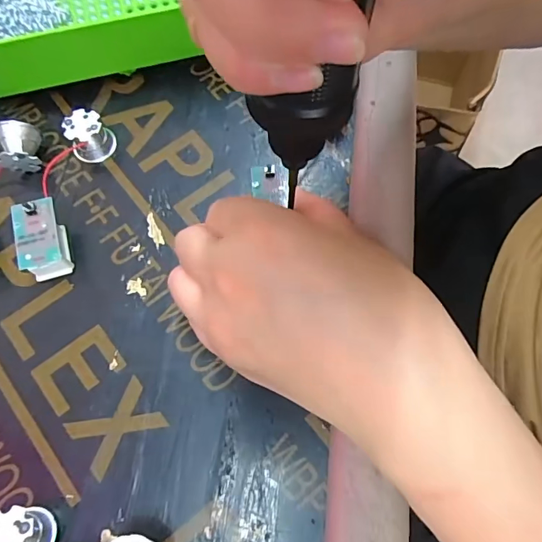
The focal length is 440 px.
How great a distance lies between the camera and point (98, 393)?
0.197 metres

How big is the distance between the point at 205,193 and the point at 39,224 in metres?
0.080

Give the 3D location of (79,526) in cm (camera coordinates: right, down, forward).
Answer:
(-7.8, 10.5, 17.8)

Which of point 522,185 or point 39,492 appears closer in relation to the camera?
point 39,492

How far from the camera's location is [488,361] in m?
0.256

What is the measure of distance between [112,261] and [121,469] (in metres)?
0.097

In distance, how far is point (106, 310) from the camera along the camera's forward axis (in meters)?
0.211

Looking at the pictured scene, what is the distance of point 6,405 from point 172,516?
0.291ft

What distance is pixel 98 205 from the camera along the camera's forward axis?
232 millimetres

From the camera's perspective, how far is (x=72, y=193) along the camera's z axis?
0.771 feet

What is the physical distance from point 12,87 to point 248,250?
187 mm

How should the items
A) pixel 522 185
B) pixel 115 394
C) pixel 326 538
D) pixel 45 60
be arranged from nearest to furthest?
pixel 326 538
pixel 115 394
pixel 45 60
pixel 522 185

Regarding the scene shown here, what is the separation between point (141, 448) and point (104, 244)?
0.331 ft

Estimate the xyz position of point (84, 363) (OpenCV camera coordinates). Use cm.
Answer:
(-8.5, 4.2, 20.3)

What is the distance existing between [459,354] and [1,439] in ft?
0.631

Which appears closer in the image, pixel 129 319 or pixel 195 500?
pixel 195 500

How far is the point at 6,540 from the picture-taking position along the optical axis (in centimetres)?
16.0

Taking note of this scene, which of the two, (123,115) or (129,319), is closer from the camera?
(129,319)

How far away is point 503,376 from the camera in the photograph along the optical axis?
0.251 meters

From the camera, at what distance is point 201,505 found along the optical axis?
0.587ft

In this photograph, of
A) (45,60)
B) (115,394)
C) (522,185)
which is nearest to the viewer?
(115,394)

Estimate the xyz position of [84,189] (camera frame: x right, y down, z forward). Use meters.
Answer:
(-0.098, -0.043, 0.236)

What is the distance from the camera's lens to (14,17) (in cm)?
24.8
